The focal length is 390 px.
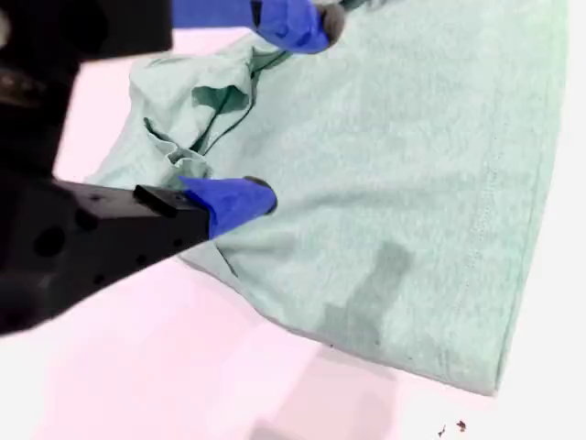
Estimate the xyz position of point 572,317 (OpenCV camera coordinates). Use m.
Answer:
(0.083, 0.037, 0.130)

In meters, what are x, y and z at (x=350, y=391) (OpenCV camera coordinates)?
(0.015, 0.080, 0.161)

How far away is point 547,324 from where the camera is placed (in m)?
0.133

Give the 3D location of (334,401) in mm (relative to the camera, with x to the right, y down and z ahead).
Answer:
(9, 85, 164)

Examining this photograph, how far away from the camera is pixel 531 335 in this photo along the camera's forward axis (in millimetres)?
134

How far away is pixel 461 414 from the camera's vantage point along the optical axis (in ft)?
0.450

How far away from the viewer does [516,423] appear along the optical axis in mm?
129

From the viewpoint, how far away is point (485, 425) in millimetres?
133

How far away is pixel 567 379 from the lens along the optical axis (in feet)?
0.412

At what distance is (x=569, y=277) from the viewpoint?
134 mm

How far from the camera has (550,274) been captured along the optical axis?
0.137 m

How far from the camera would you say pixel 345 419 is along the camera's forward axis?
0.158 meters
